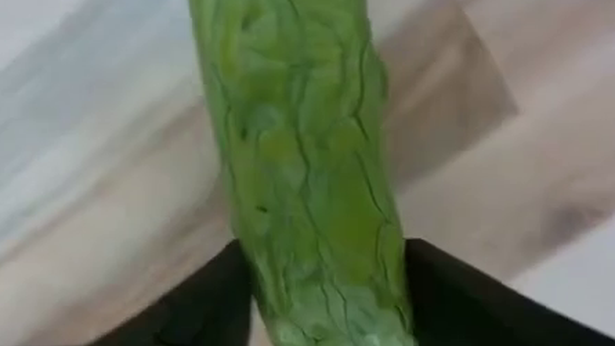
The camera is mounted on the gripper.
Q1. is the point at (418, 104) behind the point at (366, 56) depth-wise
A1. yes

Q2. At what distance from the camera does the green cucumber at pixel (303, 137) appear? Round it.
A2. 9 centimetres

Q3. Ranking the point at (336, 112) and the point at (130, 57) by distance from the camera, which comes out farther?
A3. the point at (130, 57)

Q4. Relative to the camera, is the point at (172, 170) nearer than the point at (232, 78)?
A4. no

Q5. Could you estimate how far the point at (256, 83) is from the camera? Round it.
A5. 9 centimetres

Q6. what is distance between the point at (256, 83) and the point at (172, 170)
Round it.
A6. 5 centimetres

